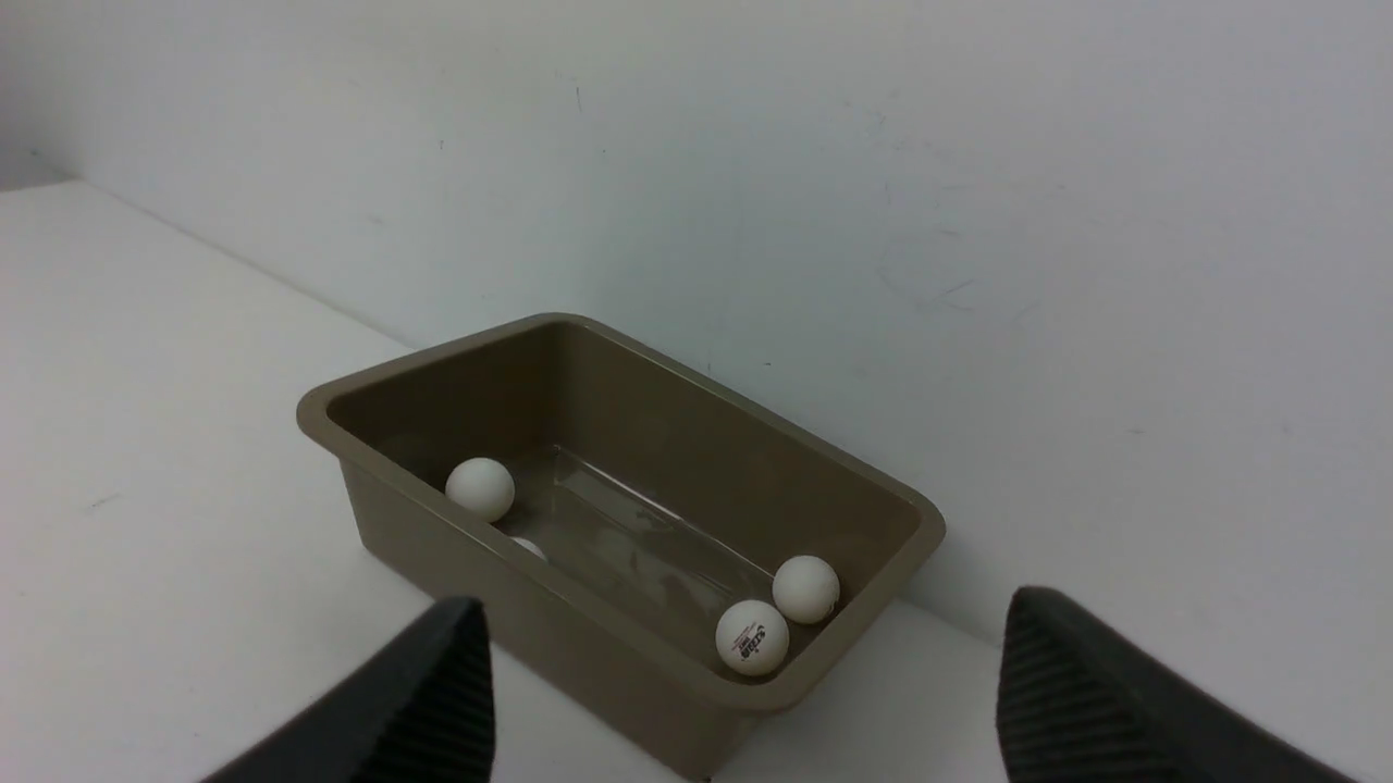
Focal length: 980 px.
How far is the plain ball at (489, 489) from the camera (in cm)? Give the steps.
Actual size ≈ 3.9 cm
Opposite edges: (455, 468), (511, 504)
Size in pixels = √((511 − 455)² + (504 − 468)²) = 67 px
Distance from the camera = focal length × actual size ÷ size in pixels = 980 × 3.9 ÷ 67 = 57.0 cm
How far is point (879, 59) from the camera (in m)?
0.537
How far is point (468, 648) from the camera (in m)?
0.106
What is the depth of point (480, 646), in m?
0.112
